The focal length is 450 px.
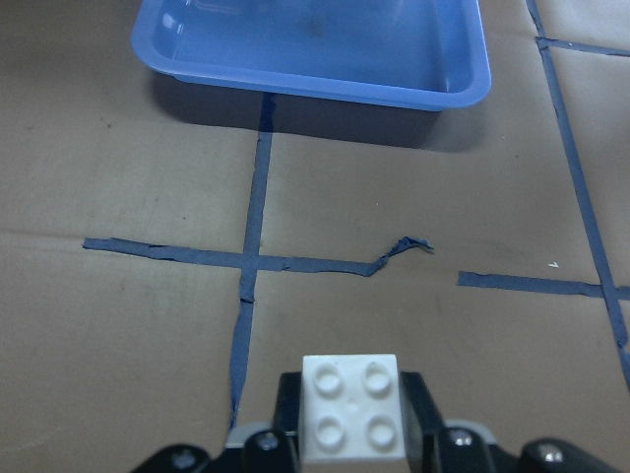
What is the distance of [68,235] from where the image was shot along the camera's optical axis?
28.3 cm

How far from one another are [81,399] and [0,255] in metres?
0.104

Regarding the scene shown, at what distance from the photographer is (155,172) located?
0.310 meters

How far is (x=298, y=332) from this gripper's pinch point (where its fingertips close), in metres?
0.113

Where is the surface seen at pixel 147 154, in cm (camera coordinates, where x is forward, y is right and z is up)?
(31.6, -12.1, 5.5)

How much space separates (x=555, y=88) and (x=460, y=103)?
0.422 feet

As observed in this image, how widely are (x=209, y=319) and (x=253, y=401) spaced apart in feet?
0.176

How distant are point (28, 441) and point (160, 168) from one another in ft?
0.576

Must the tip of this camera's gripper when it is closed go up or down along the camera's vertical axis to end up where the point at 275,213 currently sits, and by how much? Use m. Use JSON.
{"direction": "up", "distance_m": 0.074}

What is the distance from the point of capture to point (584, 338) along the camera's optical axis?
0.288m

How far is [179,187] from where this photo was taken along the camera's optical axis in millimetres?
307

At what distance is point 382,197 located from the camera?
1.053 ft

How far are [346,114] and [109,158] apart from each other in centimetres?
17.4

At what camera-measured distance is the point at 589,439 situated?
26.0 cm

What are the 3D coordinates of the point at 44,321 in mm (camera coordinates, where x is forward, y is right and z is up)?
(257, -157, -50)

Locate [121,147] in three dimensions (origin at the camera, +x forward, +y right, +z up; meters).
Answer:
(0.317, -0.139, 0.060)

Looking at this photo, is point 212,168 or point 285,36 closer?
point 212,168

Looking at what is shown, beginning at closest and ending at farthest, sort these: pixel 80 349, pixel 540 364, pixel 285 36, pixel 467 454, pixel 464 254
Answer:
pixel 467 454 → pixel 80 349 → pixel 540 364 → pixel 464 254 → pixel 285 36

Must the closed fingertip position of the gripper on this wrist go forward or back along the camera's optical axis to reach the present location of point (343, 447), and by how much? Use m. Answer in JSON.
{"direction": "back", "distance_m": 0.025}

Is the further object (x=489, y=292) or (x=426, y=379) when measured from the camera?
(x=489, y=292)

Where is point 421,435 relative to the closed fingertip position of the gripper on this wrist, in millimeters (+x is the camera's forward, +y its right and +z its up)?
(-47, 14, 10)

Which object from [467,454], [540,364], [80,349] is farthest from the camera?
[540,364]

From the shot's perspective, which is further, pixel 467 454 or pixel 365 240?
pixel 365 240

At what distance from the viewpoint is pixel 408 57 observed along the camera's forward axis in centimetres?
39.0

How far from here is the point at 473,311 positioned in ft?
0.946

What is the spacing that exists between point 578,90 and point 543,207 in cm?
13.7

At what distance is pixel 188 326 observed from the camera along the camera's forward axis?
265mm
